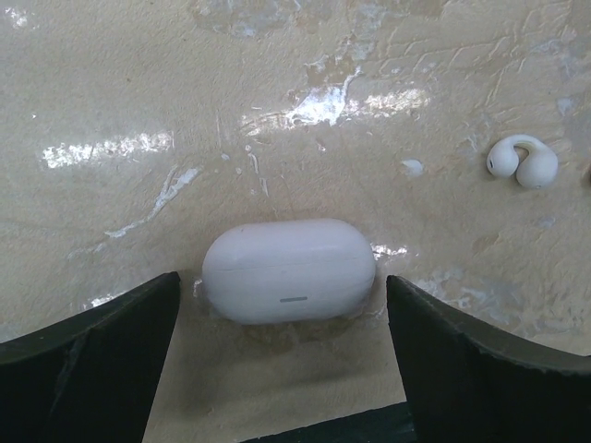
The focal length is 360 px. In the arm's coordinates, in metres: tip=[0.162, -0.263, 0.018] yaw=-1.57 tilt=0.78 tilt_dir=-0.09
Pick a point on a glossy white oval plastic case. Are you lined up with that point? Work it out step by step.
Glossy white oval plastic case: pixel (302, 269)
Going straight down, the gripper lands at: (281, 283)
Gap right in the picture ≈ 0.007 m
Gap up in the picture ≈ 0.009 m
Picture right, in the arm's axes = (cos(yaw), sin(yaw)) = (cos(-1.57), sin(-1.57)) = (0.001, -1.000)
Picture up, in the arm's axes = (-sin(yaw), cos(yaw)) = (1.000, 0.001)
Move = gap right * picture right + gap up * picture up = 0.007 * (0.001, -1.000) + 0.009 * (1.000, 0.001) = (0.009, -0.007) m
Goal = tip + move = (0.162, -0.263) + (0.009, -0.007) = (0.171, -0.270) m
Length of the move = sqrt(0.009^2 + (-0.007)^2) = 0.011 m
Lined up (within 0.02 m)? 0.011 < 0.02, so yes
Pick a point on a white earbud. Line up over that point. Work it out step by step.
White earbud: pixel (538, 170)
Going straight down, the gripper lands at: (281, 283)
Gap right in the picture ≈ 0.107 m
Gap up in the picture ≈ 0.048 m
Picture right, in the arm's axes = (cos(yaw), sin(yaw)) = (cos(-1.57), sin(-1.57)) = (0.001, -1.000)
Picture up, in the arm's axes = (-sin(yaw), cos(yaw)) = (1.000, 0.001)
Move = gap right * picture right + gap up * picture up = 0.107 * (0.001, -1.000) + 0.048 * (1.000, 0.001) = (0.048, -0.107) m
Goal = tip + move = (0.162, -0.263) + (0.048, -0.107) = (0.210, -0.370) m
Length of the move = sqrt(0.048^2 + (-0.107)^2) = 0.117 m
Lined up already (within 0.02 m)? 0.117 >= 0.02, so no
